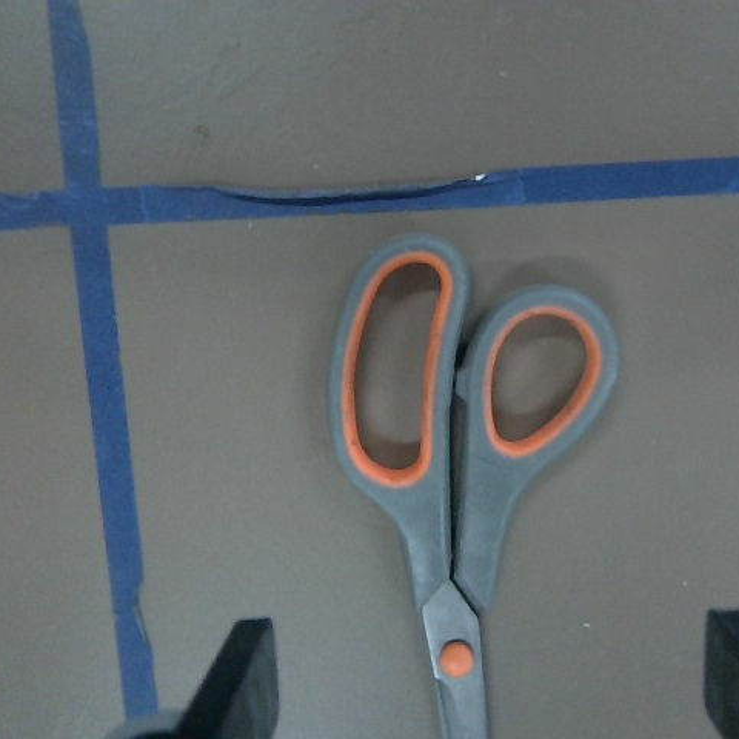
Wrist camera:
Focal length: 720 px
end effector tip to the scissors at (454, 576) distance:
1.8 in
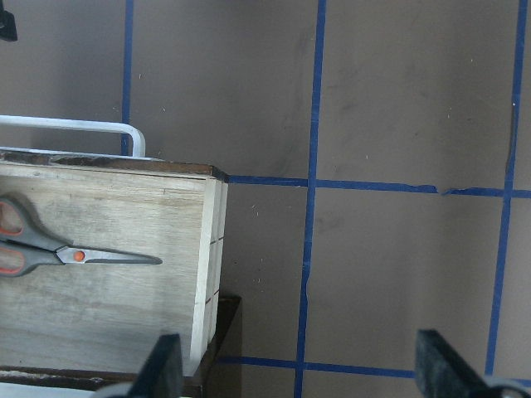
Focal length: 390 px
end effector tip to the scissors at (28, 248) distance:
13.2 in
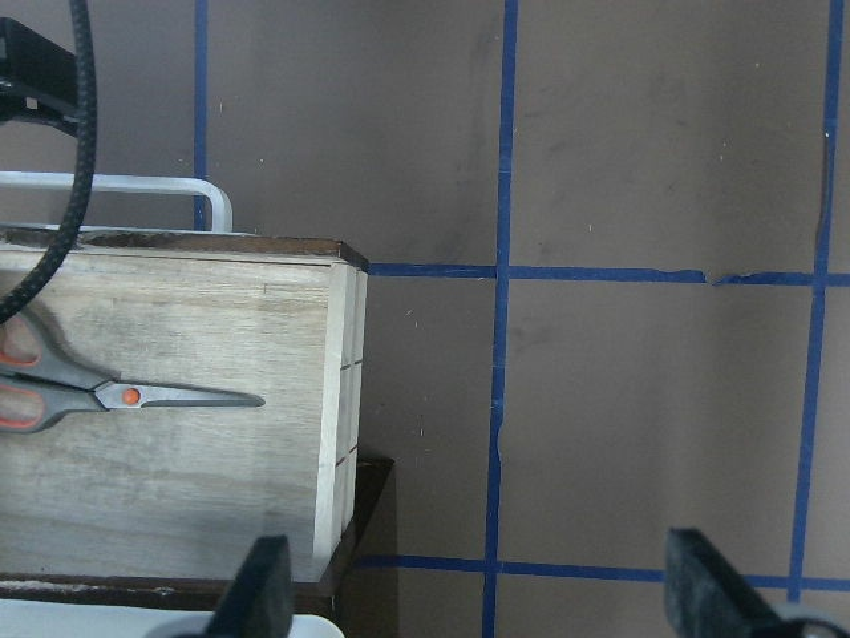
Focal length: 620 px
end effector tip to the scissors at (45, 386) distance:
13.1 in
